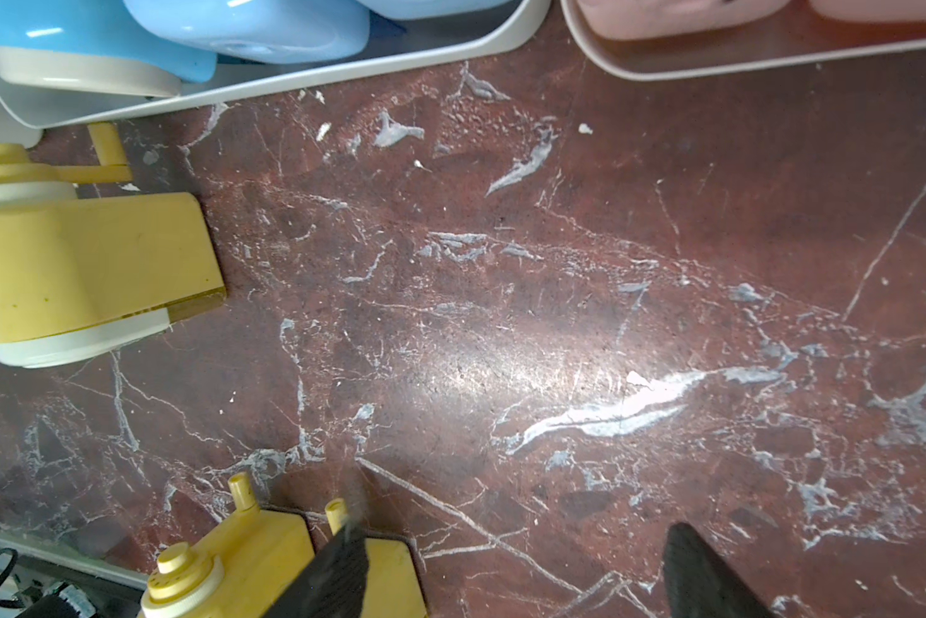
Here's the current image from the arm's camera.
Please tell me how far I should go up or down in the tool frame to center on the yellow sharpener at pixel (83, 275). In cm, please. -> 1.5 centimeters up
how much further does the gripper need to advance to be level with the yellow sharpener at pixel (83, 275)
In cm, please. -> approximately 10.6 centimeters
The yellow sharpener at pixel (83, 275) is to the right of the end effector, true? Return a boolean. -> false
